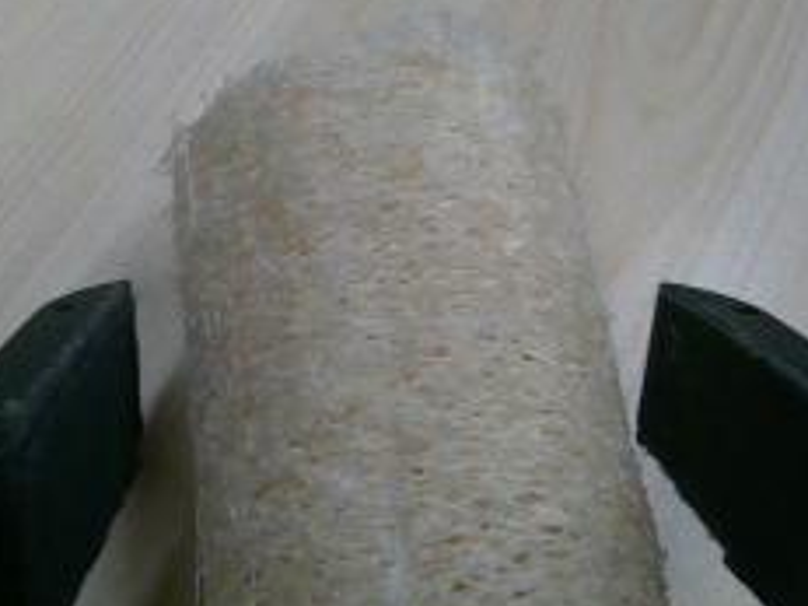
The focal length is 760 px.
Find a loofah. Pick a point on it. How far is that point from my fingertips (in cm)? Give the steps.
Where the fingertips would meet: pixel (390, 334), depth ≈ 11.4 cm
Loofah: pixel (424, 390), depth ≈ 6.6 cm
Forward = object depth - fingertip depth = 6.6 - 11.4 = -4.8 cm
Right of the fingertips ≈ -0.1 cm
Down from the fingertips ≈ 0.2 cm
Straight-line distance = √(forward² + right² + down²) = √((-4.8)² + (-0.1)² + 0.2²) = 4.8 cm
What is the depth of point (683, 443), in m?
0.09
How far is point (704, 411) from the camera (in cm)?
8.4
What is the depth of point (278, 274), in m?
0.07
